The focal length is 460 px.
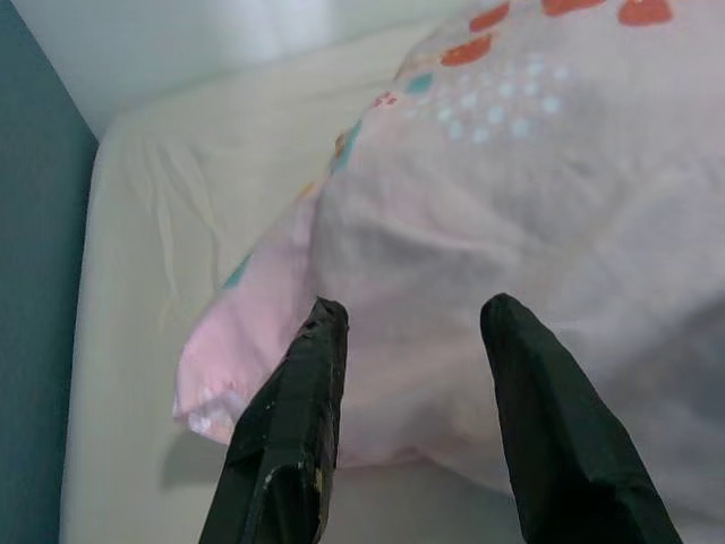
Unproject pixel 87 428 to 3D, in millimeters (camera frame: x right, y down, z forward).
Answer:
(-173, 98, 283)

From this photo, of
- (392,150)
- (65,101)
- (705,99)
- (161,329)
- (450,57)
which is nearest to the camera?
(705,99)

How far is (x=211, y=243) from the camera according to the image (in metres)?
0.416

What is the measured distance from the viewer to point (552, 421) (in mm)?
71

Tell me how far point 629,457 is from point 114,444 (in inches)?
11.29

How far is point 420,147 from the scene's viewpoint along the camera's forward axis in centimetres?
18.7

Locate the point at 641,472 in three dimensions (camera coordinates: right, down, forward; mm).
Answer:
(37, 28, 63)

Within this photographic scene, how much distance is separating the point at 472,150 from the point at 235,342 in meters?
0.122

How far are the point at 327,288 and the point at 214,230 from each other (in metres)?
0.276

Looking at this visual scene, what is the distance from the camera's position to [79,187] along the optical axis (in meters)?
0.579

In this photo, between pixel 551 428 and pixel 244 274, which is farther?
pixel 244 274

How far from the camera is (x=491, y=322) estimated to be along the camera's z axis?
99 millimetres

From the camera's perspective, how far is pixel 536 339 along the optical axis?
0.085 m

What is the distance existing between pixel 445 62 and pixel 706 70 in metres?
0.118

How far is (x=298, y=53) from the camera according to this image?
0.826 metres

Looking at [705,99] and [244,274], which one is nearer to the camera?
[705,99]

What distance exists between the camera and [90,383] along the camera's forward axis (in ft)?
1.021

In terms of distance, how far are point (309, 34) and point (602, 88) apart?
77.0cm

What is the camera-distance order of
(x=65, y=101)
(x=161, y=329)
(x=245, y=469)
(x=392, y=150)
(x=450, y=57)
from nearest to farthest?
(x=245, y=469) < (x=392, y=150) < (x=450, y=57) < (x=161, y=329) < (x=65, y=101)

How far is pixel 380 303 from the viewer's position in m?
0.180

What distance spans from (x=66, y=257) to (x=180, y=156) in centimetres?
18.2

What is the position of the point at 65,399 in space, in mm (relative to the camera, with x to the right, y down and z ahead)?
(-228, 97, 344)
